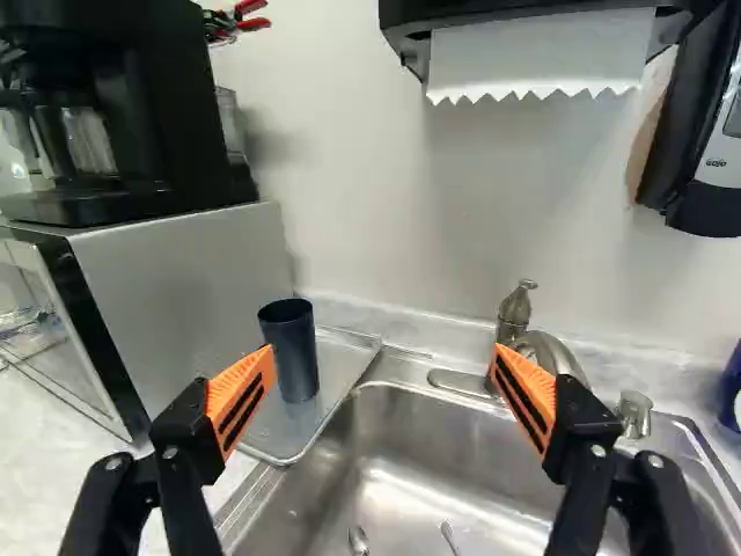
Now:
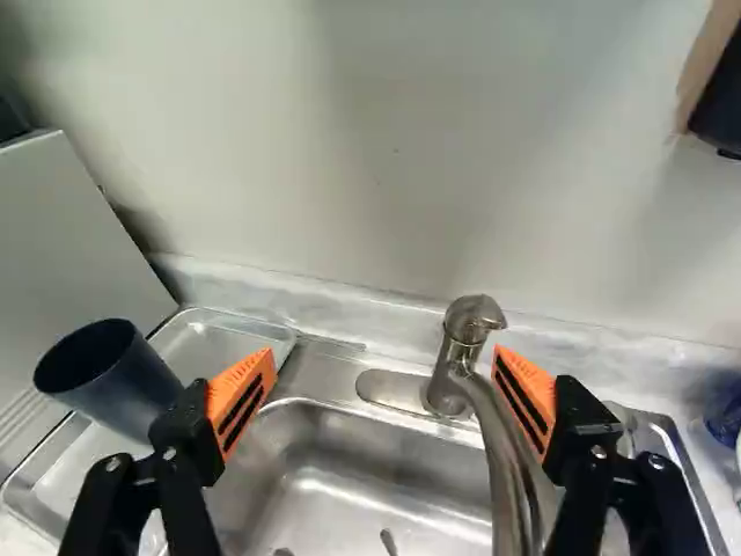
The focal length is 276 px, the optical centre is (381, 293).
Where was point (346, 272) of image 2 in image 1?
[424, 298]
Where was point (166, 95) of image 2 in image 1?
[337, 189]
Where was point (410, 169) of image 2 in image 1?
[474, 228]
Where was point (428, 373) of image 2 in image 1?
[482, 373]
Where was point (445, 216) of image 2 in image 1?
[495, 256]
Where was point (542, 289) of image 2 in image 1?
[567, 308]
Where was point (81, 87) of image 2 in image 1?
[286, 182]
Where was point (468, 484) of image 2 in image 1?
[522, 473]
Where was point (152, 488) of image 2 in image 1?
on the gripper
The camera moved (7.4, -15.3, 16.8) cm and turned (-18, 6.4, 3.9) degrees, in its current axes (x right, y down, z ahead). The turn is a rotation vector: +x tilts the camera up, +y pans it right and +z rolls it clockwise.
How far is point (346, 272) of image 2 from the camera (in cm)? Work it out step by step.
In image 1: (424, 298)
Lens distortion: small
With the camera's turn undone = (424, 298) rotated by (18, -6.4, -3.9) degrees = (391, 207)
Disparity in y = 207 - 272 = -65 px
Pixels from centre = 207 - 293 = -86 px
Depth = (focal length * move down - pixels from centre * move ahead) / disparity = (276 * (-15.3) - (-86) * 16.8) / (-65) = (-4222.8 - (-1444.8)) / (-65) = -2778 / (-65) = 42.7 cm
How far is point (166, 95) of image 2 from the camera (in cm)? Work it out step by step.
In image 1: (337, 189)
Lens distortion: too large to triangulate
Depth by eye: about 31.0 cm
